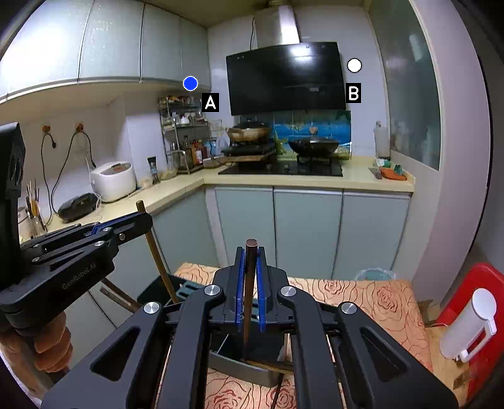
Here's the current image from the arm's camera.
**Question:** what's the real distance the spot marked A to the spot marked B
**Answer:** They're about 1.225 meters apart.

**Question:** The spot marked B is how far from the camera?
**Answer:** Depth: 0.969 meters.

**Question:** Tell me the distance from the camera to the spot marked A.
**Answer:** I'd say 1.194 meters.

